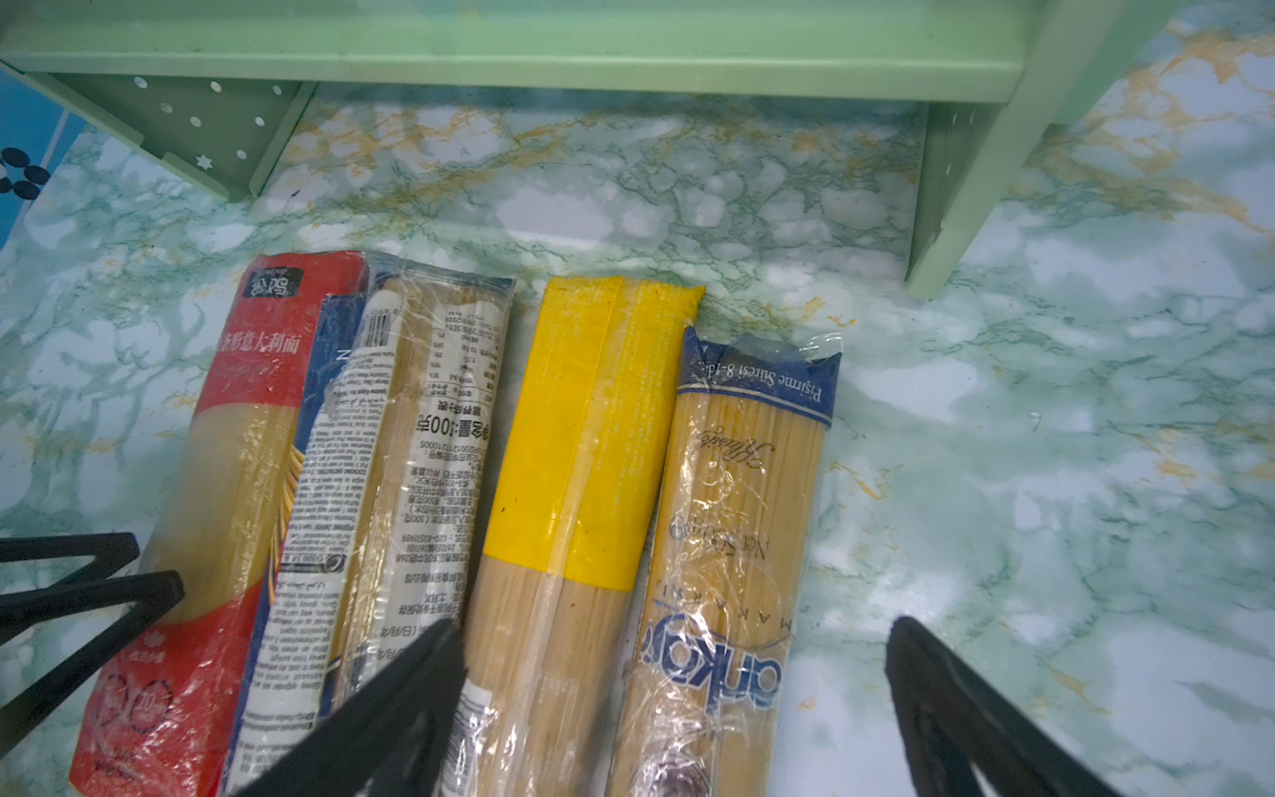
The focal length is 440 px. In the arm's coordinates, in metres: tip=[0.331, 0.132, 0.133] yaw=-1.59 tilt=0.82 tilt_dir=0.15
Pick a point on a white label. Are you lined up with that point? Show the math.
White label: pixel (285, 693)
Where the gripper would land, going straight down: (708, 599)
Offset right in the image ~ -0.157 m
Offset up in the image ~ -0.029 m
Image right, in the arm's axes = (cos(yaw), sin(yaw)) = (cos(-1.59), sin(-1.59)) = (-0.019, -1.000)
Image up, in the arm's axes = (-sin(yaw), cos(yaw)) = (1.000, -0.019)
Move = offset right * image right + offset up * image up = -0.157 * (-0.019, -1.000) + (-0.029) * (1.000, -0.019) = (-0.026, 0.158) m
Target = tip + move = (0.331, 0.132) + (-0.026, 0.158) = (0.305, 0.290) m
Length of the move = sqrt((-0.026)**2 + 0.158**2) = 0.160 m
Lined up (within 0.02 m)? 0.160 >= 0.02, so no
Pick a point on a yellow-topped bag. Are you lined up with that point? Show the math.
Yellow-topped bag: pixel (578, 485)
Where the gripper would land, going straight down: (708, 599)
Offset right in the image ~ -0.058 m
Offset up in the image ~ 0.044 m
Image right, in the arm's axes = (cos(yaw), sin(yaw)) = (cos(-1.59), sin(-1.59)) = (-0.019, -1.000)
Image up, in the arm's axes = (-sin(yaw), cos(yaw)) = (1.000, -0.019)
Move = offset right * image right + offset up * image up = -0.058 * (-0.019, -1.000) + 0.044 * (1.000, -0.019) = (0.045, 0.057) m
Target = tip + move = (0.331, 0.132) + (0.045, 0.057) = (0.376, 0.189) m
Length of the move = sqrt(0.045**2 + 0.057**2) = 0.073 m
Lined up (within 0.02 m)? 0.073 >= 0.02, so no
